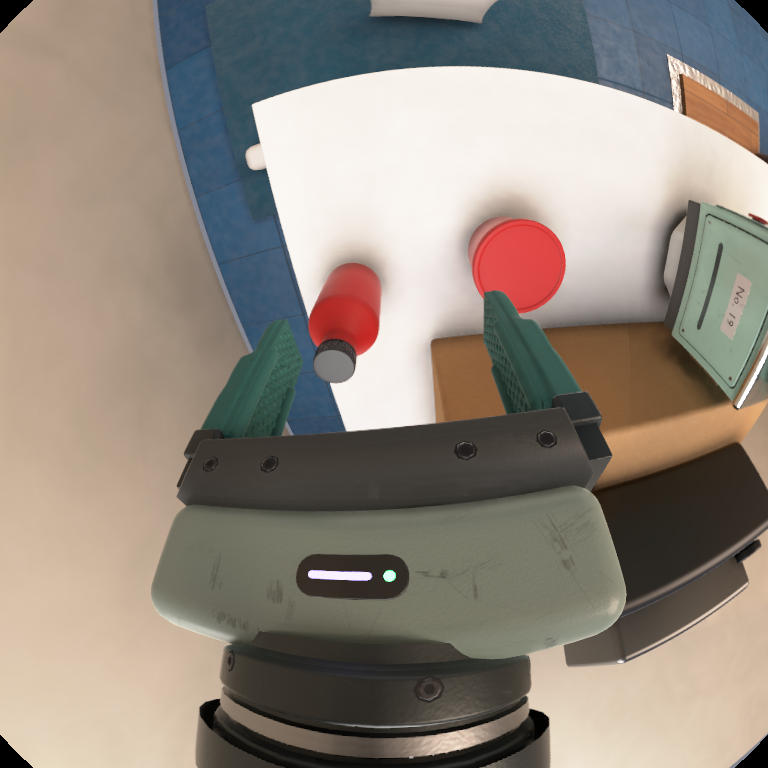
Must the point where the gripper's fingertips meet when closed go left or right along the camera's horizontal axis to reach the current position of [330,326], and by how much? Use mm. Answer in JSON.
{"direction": "left", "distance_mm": 52}

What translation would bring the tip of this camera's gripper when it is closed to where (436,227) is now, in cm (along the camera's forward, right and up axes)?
(20.2, 6.4, 16.7)

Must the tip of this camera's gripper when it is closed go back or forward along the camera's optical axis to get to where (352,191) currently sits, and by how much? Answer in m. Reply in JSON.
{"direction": "forward", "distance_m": 0.174}

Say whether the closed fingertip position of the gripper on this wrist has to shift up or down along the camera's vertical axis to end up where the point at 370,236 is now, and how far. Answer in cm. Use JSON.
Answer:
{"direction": "up", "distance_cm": 15.7}

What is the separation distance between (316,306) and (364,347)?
0.212ft

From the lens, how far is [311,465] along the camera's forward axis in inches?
2.55

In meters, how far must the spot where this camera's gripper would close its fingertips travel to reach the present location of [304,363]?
1.312

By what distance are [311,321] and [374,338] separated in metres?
0.068

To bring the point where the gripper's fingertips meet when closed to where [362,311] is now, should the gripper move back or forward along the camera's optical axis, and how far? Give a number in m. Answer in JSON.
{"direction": "forward", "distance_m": 0.150}

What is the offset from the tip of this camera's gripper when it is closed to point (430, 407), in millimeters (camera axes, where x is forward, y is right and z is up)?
(398, 81, -69)

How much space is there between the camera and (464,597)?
39 mm

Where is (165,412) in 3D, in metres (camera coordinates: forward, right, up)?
(0.794, -0.667, -0.087)

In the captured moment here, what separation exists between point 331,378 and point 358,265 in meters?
0.174

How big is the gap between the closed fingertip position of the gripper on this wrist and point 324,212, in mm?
275

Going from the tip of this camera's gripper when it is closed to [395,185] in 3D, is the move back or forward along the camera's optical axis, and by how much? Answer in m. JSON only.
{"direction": "forward", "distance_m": 0.169}

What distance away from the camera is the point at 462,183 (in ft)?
1.031

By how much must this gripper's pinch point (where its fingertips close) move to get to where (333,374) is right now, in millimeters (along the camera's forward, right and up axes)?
(125, -46, -19)

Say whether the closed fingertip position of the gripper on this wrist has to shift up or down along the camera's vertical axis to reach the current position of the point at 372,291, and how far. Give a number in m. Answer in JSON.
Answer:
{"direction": "up", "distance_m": 0.076}

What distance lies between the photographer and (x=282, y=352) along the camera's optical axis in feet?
0.456

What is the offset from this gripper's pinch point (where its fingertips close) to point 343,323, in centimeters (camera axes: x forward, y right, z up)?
(14.0, -4.0, 3.0)
